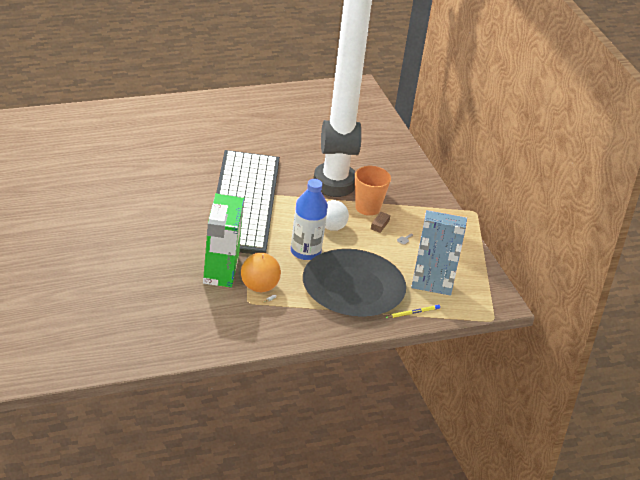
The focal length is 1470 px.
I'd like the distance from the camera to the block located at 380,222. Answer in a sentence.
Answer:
The z-distance from the camera to the block located at 380,222 is 3.27 m.
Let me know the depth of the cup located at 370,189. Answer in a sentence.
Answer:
Along the camera's viewing axis, the cup located at 370,189 is 3.26 m out.
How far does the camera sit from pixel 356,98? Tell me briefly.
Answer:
The photo places pixel 356,98 at a depth of 3.24 m.
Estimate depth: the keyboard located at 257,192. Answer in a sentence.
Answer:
The distance between the camera and the keyboard located at 257,192 comes out to 3.31 m.
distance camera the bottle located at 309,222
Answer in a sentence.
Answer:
From the viewpoint of this photo, the bottle located at 309,222 is 3.10 m away.
